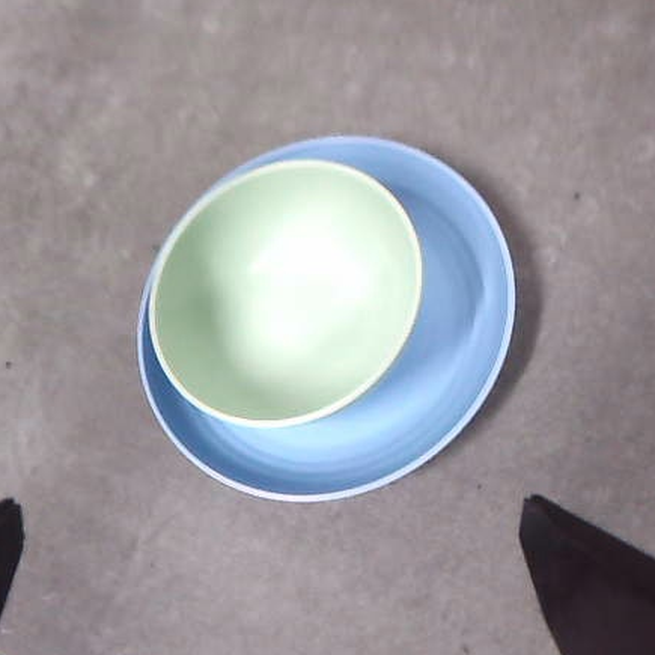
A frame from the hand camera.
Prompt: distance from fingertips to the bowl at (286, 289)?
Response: ~254 mm

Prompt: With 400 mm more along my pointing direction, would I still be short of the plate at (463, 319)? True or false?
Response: false

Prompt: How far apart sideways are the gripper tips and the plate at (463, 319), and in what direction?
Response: right by 98 mm

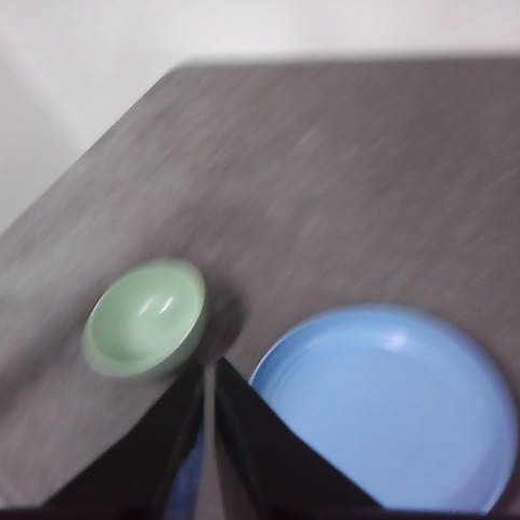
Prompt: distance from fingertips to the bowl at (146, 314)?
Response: ~450 mm

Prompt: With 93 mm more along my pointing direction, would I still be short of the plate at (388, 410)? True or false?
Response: true

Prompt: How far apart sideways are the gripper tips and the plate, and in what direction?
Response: right by 148 mm

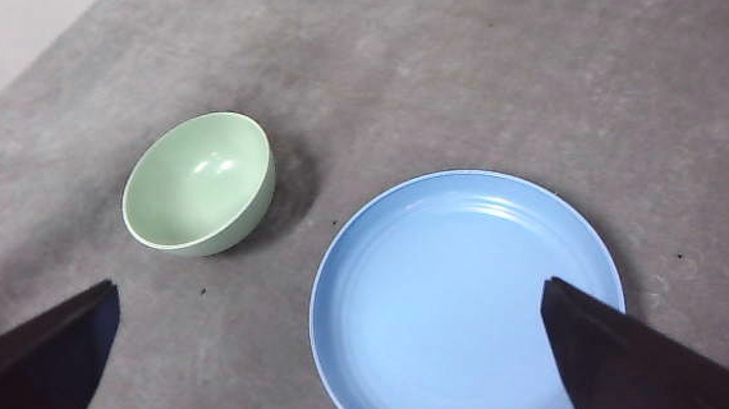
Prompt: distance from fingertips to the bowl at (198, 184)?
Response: ~435 mm

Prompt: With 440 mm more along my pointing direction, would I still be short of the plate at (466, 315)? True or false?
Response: false

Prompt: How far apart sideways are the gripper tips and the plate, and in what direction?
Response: right by 92 mm

